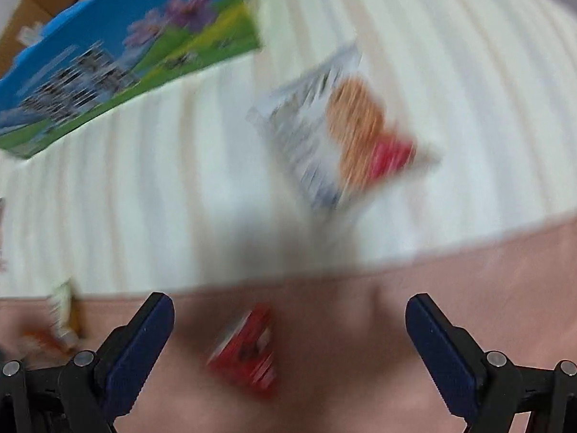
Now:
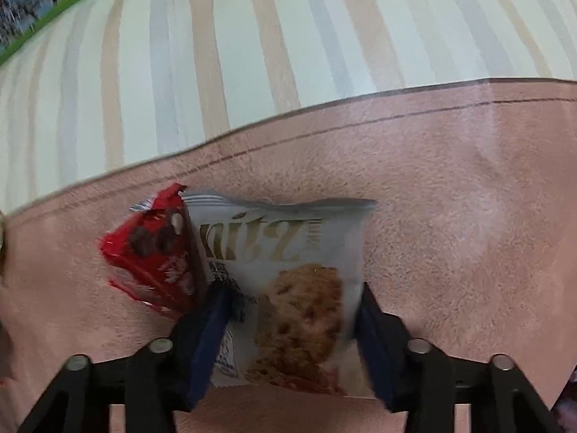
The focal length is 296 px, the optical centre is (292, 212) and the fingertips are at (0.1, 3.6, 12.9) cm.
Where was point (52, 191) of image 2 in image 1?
[143, 290]
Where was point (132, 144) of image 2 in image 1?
[222, 268]
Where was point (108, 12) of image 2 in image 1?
[178, 119]
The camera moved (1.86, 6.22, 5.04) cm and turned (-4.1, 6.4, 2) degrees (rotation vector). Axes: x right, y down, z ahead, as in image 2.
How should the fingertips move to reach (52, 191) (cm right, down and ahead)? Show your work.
Match in image 1: (143, 290)
Lens distortion: too large to triangulate
Depth by eye ≈ 14.1 cm
Right of the camera ≈ -15.2 cm
Down from the camera ≈ -1.4 cm
Offset = (right, down, depth) − fingertips = (-15.2, -1.4, 14.1) − (0.1, 3.6, 12.9) = (-15.3, -5.0, 1.2) cm
Would closing now pinch that exact spot? no
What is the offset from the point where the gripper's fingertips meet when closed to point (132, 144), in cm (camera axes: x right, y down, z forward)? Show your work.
Match in image 1: (222, 268)
Lens distortion: too large to triangulate
Depth by eye ≈ 13.5 cm
Right of the camera ≈ -8.4 cm
Down from the camera ≈ -3.6 cm
Offset = (right, down, depth) − fingertips = (-8.4, -3.6, 13.5) − (0.1, 3.6, 12.9) = (-8.5, -7.2, 0.6) cm
Would closing now pinch that exact spot? no
